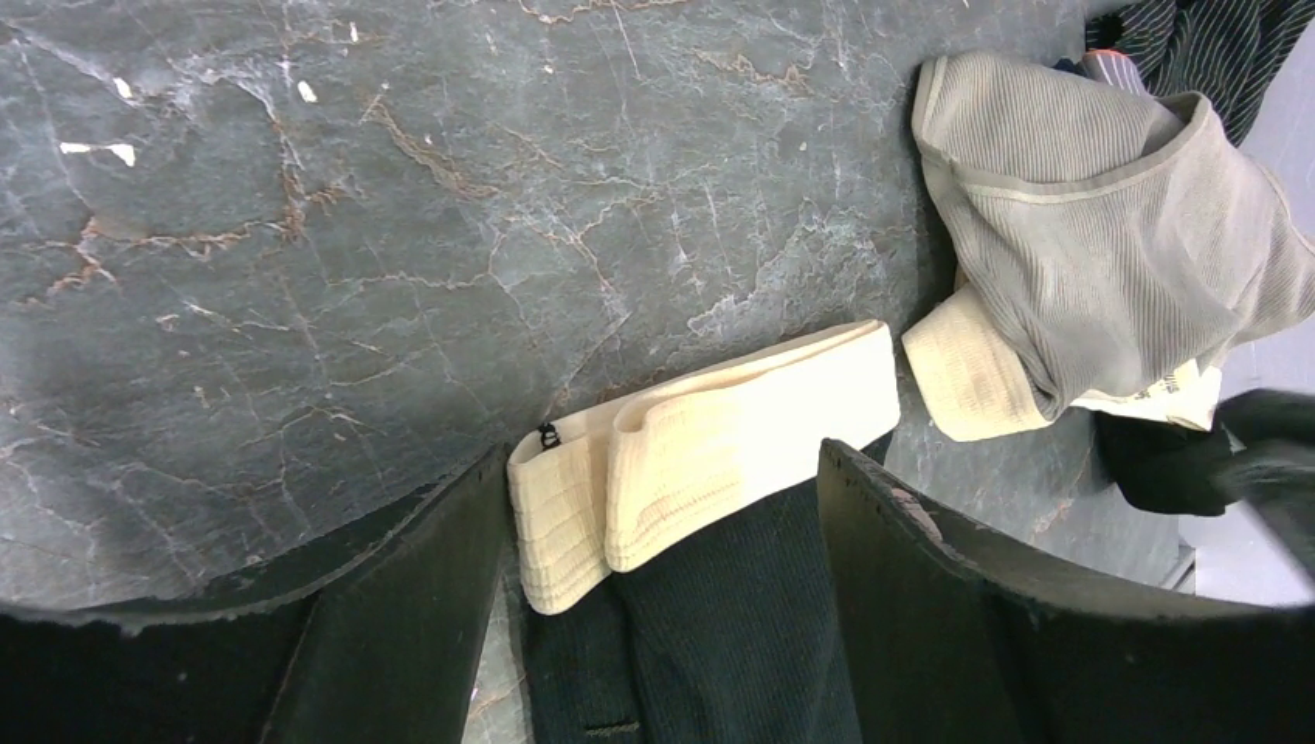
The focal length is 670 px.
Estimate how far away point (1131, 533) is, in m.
0.463
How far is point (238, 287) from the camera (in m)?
0.119
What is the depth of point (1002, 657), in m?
0.066
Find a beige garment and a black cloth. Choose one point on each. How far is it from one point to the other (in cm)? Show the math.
Beige garment: pixel (697, 445), depth ≈ 17.0 cm
Black cloth: pixel (692, 654), depth ≈ 17.2 cm
Difference in the image plane ≈ 5.4 cm
Depth difference = 17.2 − 17.0 = 0.2 cm
Distance = √(difference in the image plane² + depth difference²) = √(5.4² + 0.2²) = 5.4 cm
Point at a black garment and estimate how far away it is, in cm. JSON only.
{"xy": [1202, 45], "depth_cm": 44.0}
